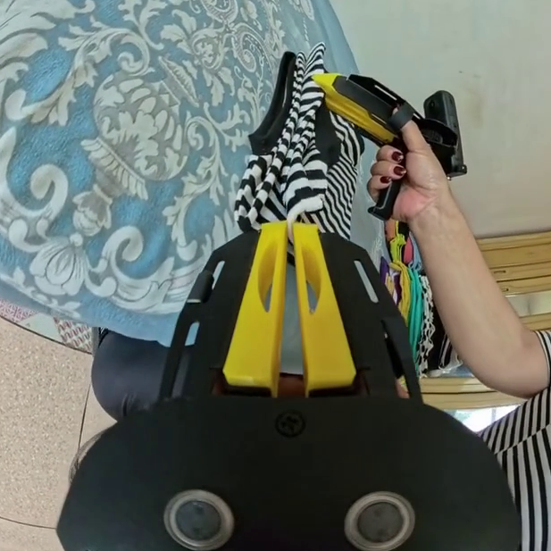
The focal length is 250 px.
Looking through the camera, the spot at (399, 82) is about 33.8 in away.
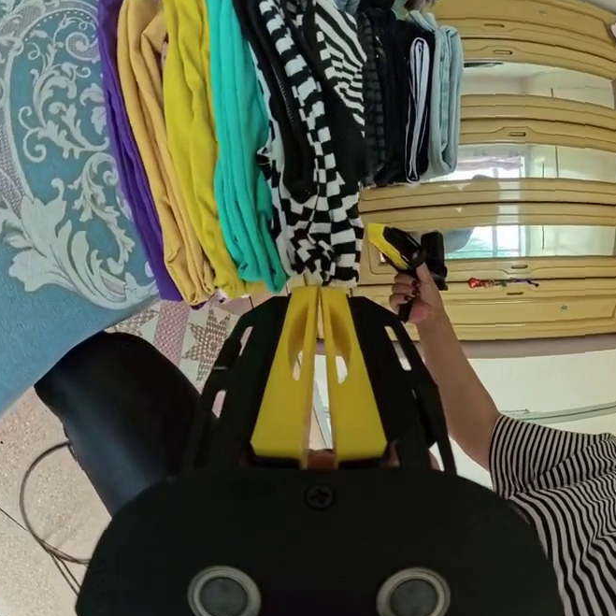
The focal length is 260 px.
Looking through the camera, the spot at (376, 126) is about 16.6 in away.
